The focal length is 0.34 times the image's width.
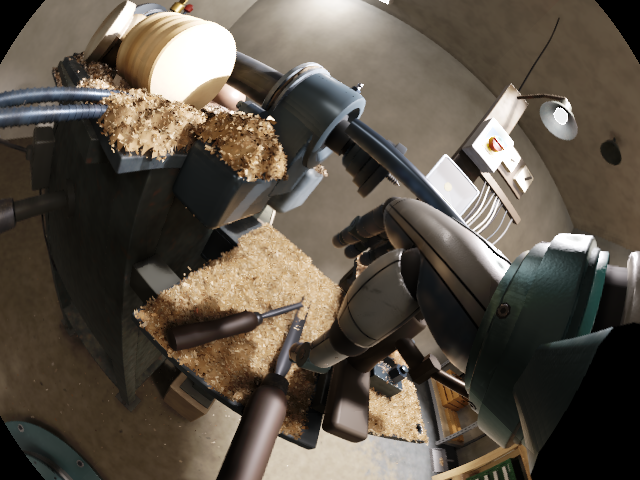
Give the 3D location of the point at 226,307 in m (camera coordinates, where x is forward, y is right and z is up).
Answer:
(0.213, -0.100, -0.072)

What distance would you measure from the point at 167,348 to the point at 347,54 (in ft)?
7.69

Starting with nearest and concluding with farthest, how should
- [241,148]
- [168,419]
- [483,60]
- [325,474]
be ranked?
[241,148] < [168,419] < [325,474] < [483,60]

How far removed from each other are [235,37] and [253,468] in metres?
3.03

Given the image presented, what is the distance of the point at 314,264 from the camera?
2156 millimetres

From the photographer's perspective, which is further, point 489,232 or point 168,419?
point 489,232

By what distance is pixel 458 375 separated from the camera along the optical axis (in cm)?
195.0

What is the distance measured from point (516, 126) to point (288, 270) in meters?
2.60

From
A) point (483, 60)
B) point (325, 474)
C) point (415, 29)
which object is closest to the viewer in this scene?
point (325, 474)

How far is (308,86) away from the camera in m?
0.19

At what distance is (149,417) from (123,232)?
0.87m

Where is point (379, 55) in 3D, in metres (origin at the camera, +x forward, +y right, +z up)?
(1.494, 0.556, 1.724)

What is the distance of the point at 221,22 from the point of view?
1418mm

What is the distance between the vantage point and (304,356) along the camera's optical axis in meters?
0.11

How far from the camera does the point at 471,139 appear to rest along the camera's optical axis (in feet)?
1.52

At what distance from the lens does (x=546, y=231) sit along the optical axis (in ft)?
5.14

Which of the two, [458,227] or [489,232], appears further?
[489,232]

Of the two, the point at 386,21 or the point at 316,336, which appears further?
the point at 386,21

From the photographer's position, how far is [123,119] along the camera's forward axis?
3.51 inches

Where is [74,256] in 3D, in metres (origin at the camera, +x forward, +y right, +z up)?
(0.204, -0.420, -0.028)

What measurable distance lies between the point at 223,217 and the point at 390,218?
128 millimetres

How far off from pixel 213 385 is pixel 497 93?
8.646ft

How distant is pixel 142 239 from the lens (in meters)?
0.17
